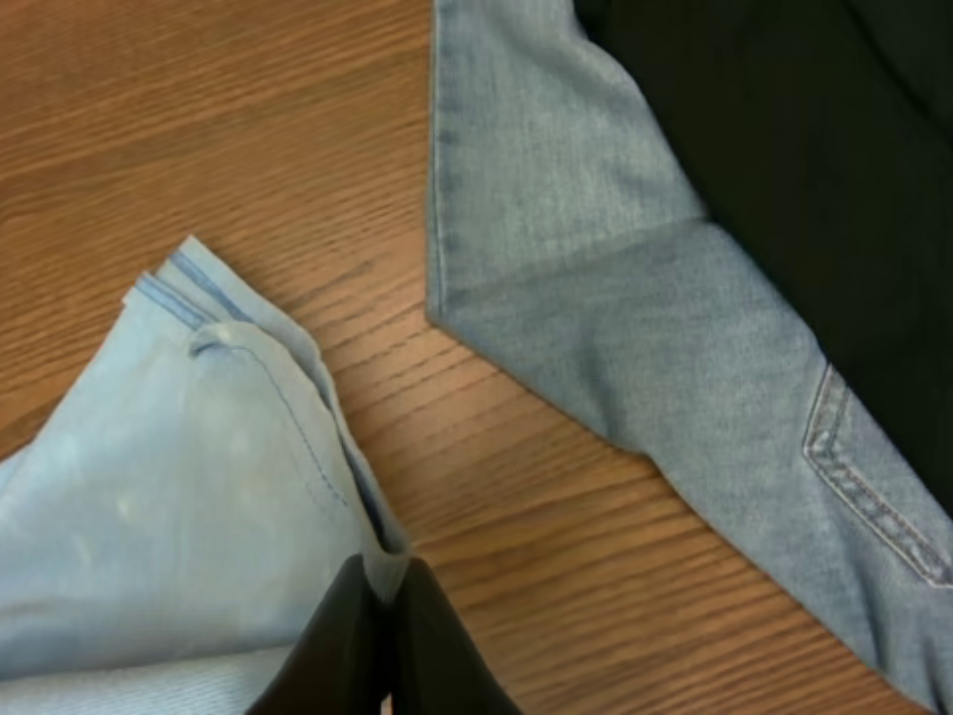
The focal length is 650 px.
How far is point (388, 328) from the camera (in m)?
0.28
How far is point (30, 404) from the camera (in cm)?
28.6
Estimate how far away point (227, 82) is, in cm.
30.0
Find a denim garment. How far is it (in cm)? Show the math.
Location: (594, 286)
Endpoints: (435, 67), (876, 669)
Apparent size = √((876 − 435)² + (669 − 67)²) = 746 px
Actual size ≈ 30.0 cm
Distance from the camera = focal length × actual size ÷ apparent size = 650 × 30.0 ÷ 746 = 26.1 cm
